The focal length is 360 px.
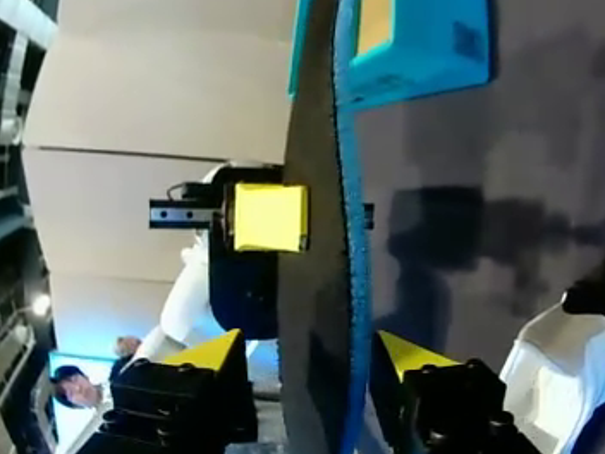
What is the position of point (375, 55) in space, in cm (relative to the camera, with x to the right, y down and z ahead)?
(7.6, -17.7, 34.1)

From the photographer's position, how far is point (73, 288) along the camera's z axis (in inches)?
69.12

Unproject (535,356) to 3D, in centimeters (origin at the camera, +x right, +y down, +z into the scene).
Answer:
(14.3, 8.4, 18.1)

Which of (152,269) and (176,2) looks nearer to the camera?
(176,2)

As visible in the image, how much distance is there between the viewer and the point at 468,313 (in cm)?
38.8

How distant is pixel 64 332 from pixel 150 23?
1.759 metres

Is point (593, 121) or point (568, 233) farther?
point (568, 233)

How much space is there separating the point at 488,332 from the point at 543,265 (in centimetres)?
10.4

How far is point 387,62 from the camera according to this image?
0.358 metres

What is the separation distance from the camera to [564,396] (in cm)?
21.9

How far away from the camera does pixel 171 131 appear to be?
1510 mm

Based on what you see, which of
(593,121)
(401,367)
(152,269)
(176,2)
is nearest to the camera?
(401,367)

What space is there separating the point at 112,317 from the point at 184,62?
1435 millimetres

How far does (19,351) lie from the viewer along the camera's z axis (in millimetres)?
4831

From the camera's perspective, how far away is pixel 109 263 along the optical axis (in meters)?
1.757

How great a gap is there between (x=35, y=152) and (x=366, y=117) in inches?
58.82

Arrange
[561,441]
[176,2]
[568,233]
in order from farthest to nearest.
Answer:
[176,2]
[568,233]
[561,441]

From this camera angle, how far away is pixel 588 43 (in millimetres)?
223

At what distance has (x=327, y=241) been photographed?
0.095 meters

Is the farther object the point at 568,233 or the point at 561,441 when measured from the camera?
the point at 568,233

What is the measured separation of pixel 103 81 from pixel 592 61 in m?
1.732

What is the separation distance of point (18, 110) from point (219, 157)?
5744 millimetres

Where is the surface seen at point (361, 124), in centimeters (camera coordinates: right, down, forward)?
(11.2, -19.3, 66.0)
